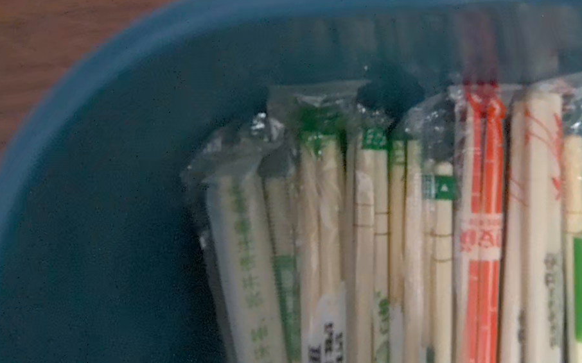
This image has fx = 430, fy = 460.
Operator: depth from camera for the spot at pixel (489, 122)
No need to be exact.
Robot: roughly 4 in
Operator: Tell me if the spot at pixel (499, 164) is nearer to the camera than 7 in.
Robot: yes
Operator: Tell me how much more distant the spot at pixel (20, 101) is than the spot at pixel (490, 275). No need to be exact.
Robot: roughly 2 in
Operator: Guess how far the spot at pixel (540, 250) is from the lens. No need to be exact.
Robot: roughly 4 in
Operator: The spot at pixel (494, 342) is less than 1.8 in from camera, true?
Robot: no
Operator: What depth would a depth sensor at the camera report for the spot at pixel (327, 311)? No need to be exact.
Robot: roughly 4 in
